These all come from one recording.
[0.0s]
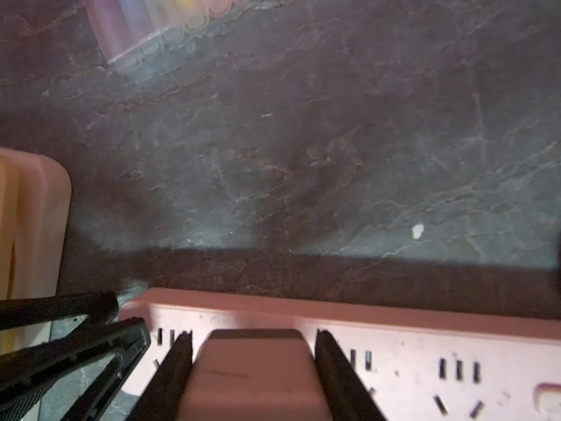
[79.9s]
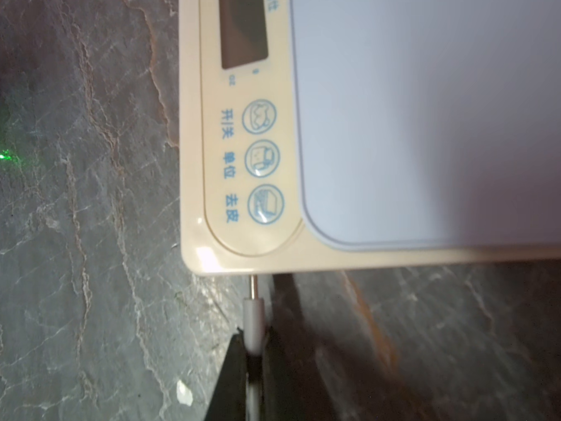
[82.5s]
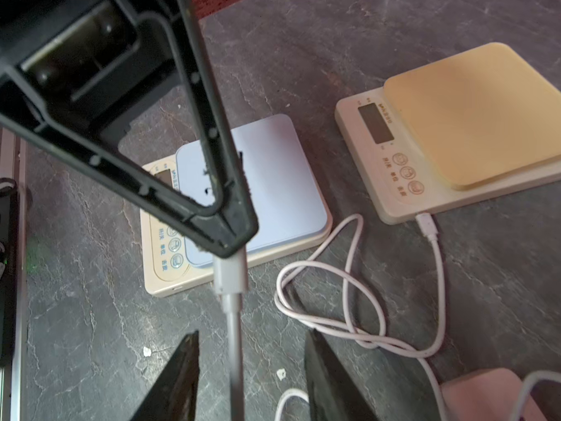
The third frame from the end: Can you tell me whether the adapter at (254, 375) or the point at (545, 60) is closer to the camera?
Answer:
adapter at (254, 375)
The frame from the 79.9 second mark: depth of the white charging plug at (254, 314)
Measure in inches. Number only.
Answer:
3.6
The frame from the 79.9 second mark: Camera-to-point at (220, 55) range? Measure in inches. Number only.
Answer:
4.1
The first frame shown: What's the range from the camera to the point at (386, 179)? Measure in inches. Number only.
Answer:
6.1
